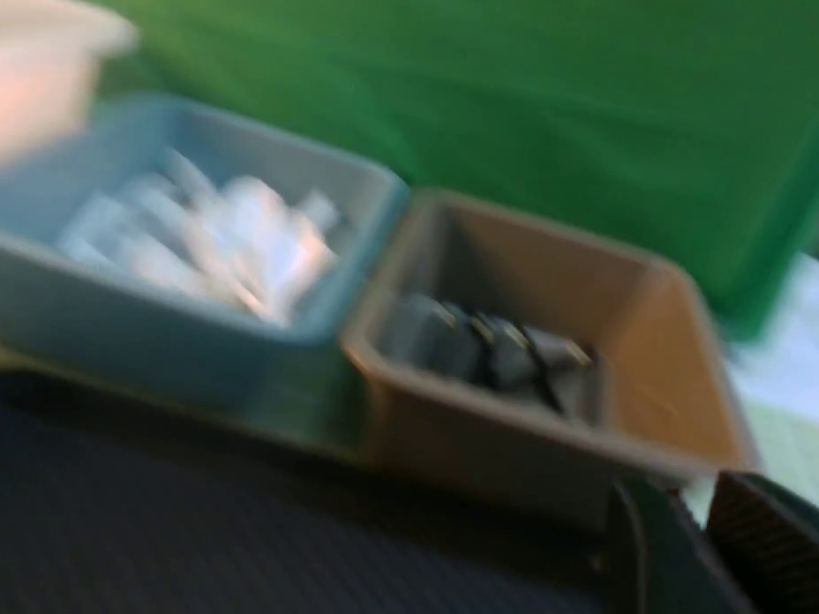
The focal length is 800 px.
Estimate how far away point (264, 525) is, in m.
0.388
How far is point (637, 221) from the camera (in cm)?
63.8
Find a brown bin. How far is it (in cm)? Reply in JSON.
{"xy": [477, 255], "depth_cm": 61.2}
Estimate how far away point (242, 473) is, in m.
0.416
